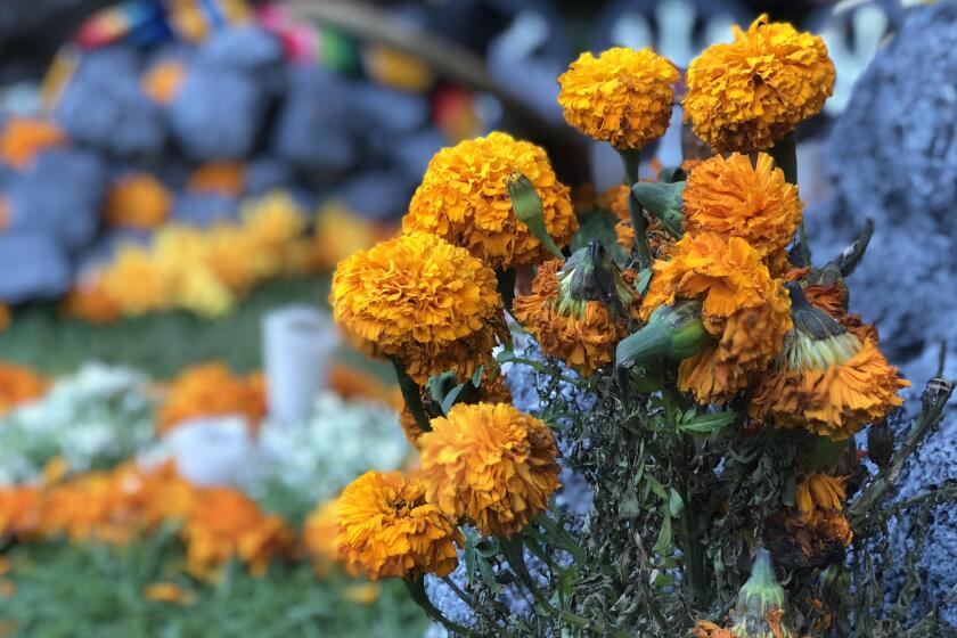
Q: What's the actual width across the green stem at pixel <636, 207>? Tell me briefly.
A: Something like 6 mm.
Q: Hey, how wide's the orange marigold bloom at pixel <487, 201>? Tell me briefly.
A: Approximately 75 mm.
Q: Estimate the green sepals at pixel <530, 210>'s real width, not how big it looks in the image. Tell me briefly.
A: Roughly 13 mm.
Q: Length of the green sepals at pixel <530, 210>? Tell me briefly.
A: It's about 43 mm long.
